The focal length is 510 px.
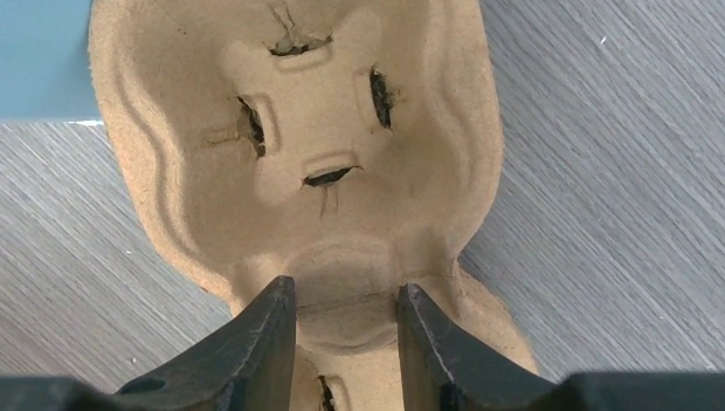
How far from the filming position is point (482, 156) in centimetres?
13.8

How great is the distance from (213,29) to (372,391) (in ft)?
0.47

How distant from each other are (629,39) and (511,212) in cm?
8.3

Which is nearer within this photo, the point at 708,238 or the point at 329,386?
the point at 329,386

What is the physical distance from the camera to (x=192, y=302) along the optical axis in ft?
0.77

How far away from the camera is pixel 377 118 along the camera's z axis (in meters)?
0.17

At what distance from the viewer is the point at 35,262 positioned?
9.18 inches

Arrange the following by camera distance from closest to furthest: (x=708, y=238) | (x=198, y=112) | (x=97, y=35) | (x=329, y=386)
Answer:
(x=97, y=35) < (x=198, y=112) < (x=329, y=386) < (x=708, y=238)

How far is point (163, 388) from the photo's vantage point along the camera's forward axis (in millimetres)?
70

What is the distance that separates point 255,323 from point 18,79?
0.294 feet

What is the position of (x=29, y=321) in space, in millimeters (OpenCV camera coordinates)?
(-161, 56, 238)

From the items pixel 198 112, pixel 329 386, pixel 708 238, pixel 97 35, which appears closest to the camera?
pixel 97 35

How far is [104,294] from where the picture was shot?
0.23 meters

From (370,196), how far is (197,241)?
5.6cm

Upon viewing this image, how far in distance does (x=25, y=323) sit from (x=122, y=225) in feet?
0.24

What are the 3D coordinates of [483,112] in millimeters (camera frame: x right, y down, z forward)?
(32, -24, 136)

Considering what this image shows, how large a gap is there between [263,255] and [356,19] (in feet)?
0.26

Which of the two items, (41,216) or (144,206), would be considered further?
(41,216)

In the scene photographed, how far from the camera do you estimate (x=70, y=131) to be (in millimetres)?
222

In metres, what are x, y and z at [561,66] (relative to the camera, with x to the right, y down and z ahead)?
(0.082, -0.057, 0.210)

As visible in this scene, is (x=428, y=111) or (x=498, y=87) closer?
(x=428, y=111)

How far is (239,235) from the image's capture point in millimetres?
159

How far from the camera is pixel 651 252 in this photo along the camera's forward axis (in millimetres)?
221
